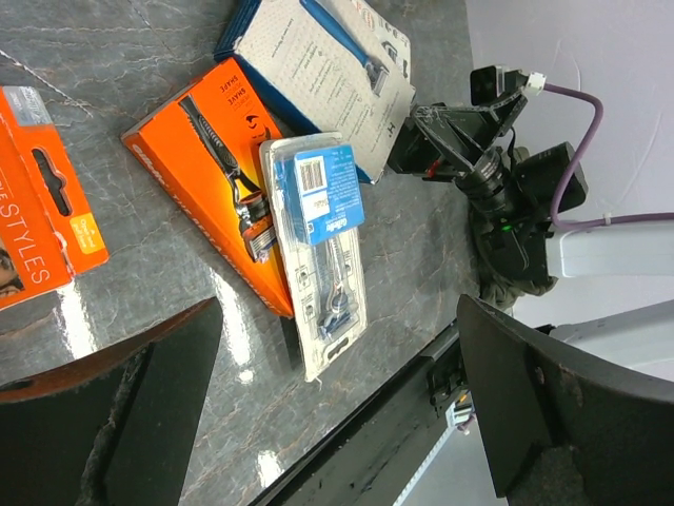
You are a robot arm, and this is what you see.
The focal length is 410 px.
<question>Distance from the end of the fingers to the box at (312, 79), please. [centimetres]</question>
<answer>roughly 24.7 cm</answer>
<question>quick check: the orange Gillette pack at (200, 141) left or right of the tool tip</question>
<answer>left</answer>
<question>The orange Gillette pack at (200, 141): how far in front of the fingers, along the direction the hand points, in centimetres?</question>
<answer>roughly 14.8 cm</answer>
